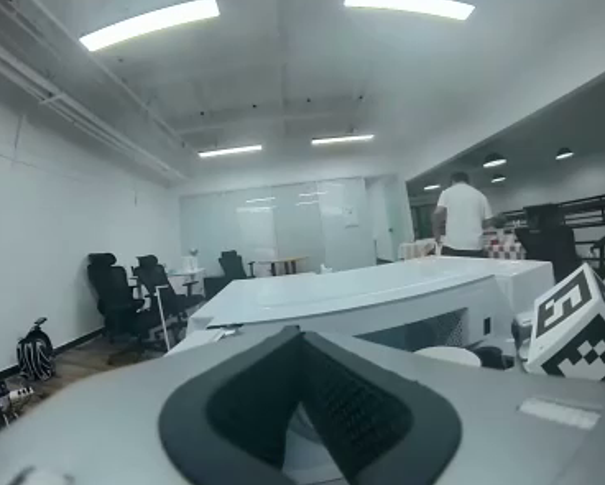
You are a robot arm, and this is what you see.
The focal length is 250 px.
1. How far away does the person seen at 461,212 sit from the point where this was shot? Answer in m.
around 2.06 m
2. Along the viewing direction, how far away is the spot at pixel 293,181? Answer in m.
around 5.76 m
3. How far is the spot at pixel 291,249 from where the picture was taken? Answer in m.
around 5.76 m
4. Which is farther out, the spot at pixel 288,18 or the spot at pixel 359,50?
the spot at pixel 359,50
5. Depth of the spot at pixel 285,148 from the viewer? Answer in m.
around 5.72 m
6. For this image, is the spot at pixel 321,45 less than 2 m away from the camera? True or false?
false
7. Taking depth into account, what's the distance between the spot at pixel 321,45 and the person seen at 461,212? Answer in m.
around 3.02 m
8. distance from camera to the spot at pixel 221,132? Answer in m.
around 5.23 m
